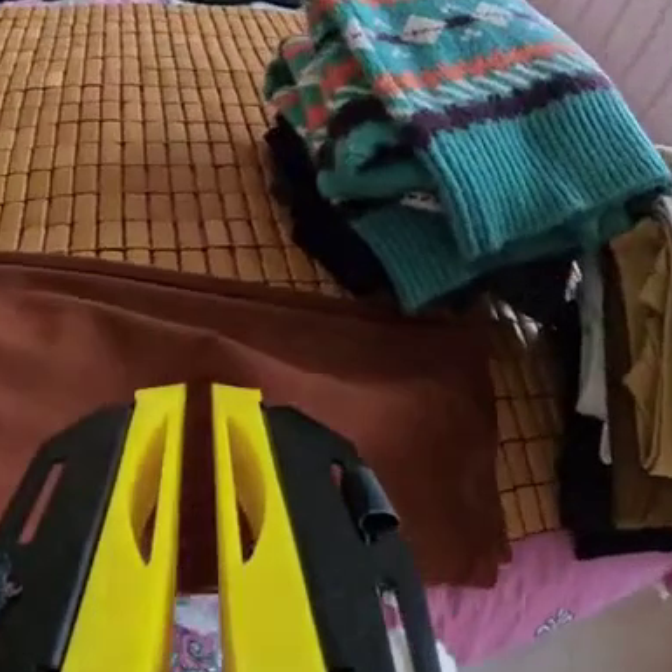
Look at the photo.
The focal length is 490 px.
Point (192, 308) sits 13in from the camera.
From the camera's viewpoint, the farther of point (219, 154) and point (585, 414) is point (219, 154).
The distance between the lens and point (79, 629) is 2in.
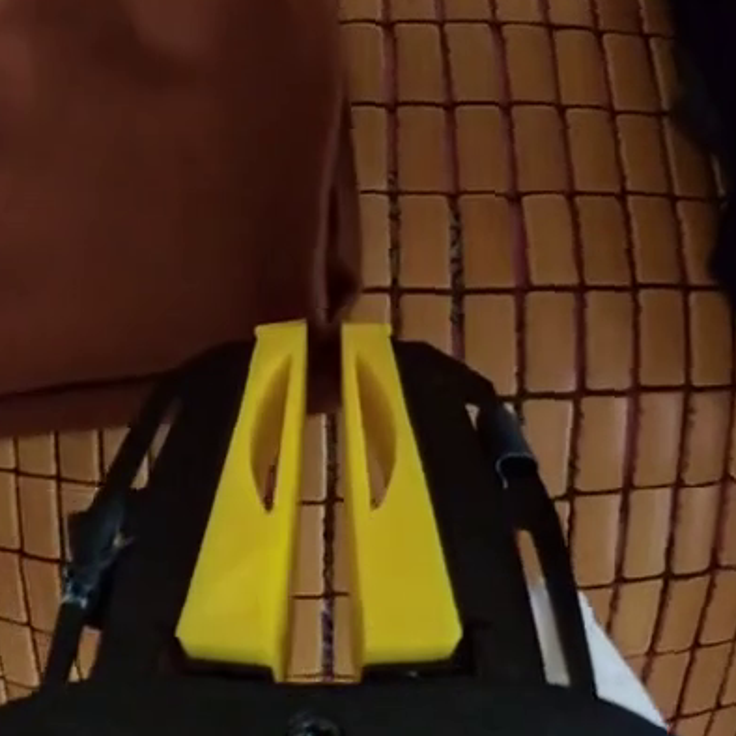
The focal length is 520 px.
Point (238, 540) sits 3in from the camera.
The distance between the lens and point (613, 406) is 7in.
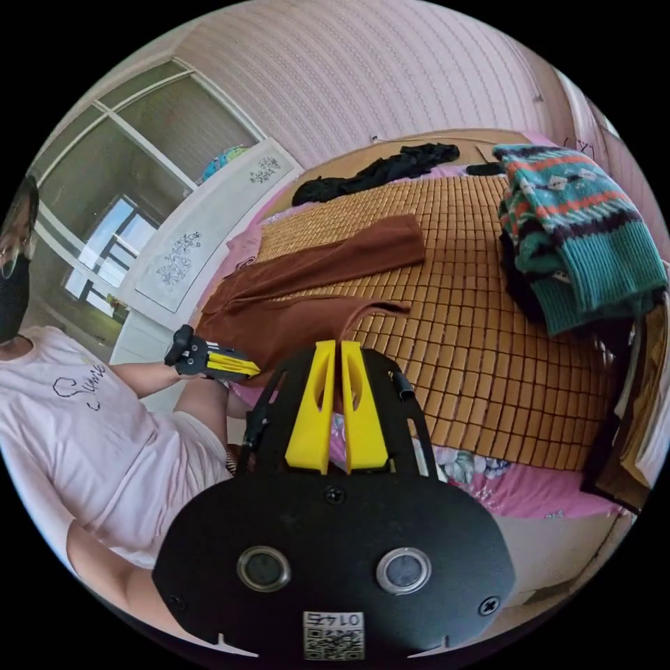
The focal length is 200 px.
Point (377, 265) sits 15in from the camera.
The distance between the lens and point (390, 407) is 3in.
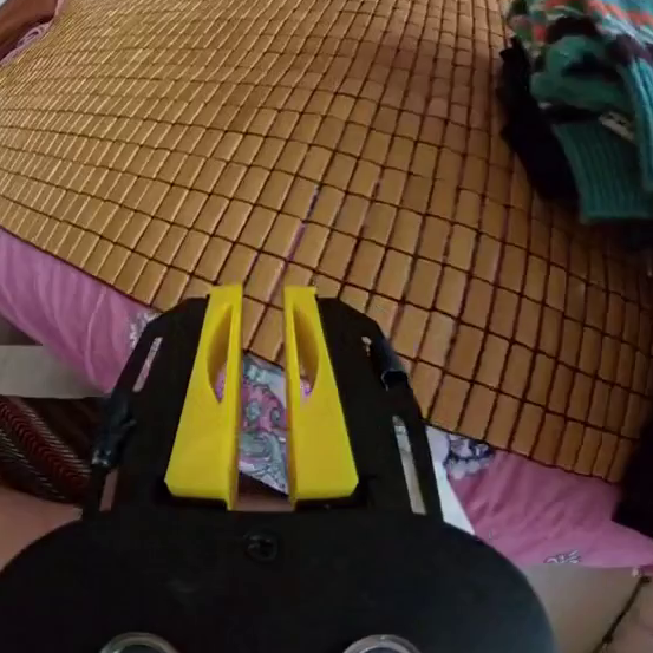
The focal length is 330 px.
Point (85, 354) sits 9in from the camera.
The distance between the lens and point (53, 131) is 10in.
